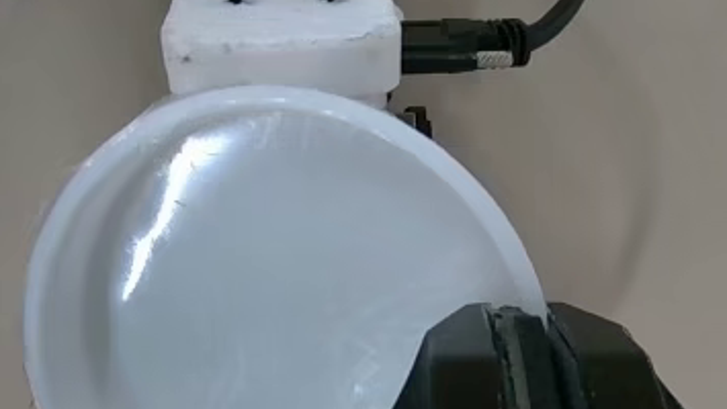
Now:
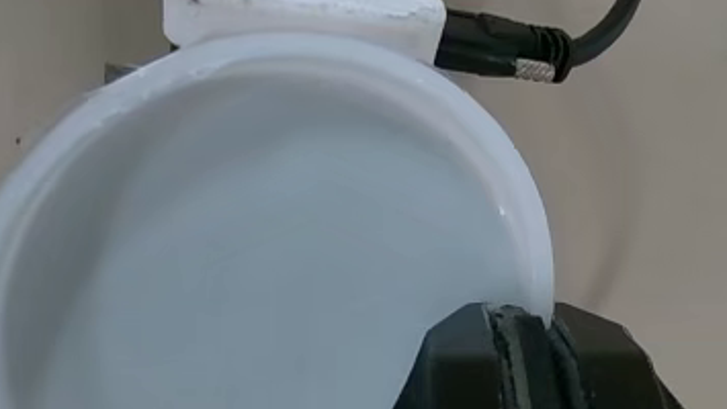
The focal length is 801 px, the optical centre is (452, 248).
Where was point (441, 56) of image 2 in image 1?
[407, 64]
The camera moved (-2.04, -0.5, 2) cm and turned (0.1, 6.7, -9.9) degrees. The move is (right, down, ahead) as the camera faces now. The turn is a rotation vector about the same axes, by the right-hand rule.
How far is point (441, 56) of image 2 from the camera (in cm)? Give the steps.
In image 1: (407, 64)
Lens distortion: small
Corrected for the turn = (407, 64) rotated by (-0.1, -6.7, 9.9) degrees = (345, 50)
Shift in x = 345 - 441 = -96 px
Pixels from centre = 345 - 452 = -107 px
Depth = (focal length · move right - pixels from centre · move ahead) / shift = (801 · (-2.04) - (-107) · 2) / (-96) = (-1634.04 - (-214)) / (-96) = -1420.04 / (-96) = 14.8 cm
